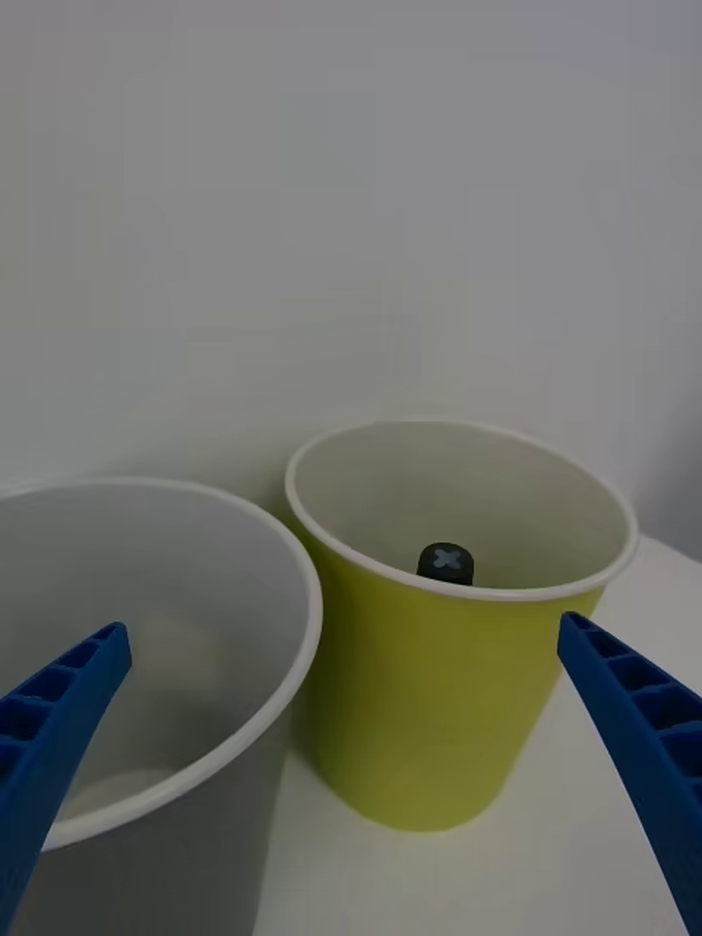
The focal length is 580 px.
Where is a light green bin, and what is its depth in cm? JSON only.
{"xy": [439, 731], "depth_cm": 32.5}
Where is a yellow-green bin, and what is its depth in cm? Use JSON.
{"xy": [439, 702], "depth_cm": 31.1}
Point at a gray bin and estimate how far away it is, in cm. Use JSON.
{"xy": [146, 689], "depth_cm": 35.4}
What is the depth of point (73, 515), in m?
0.31
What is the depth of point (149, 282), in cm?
29.9
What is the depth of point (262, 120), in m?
0.30
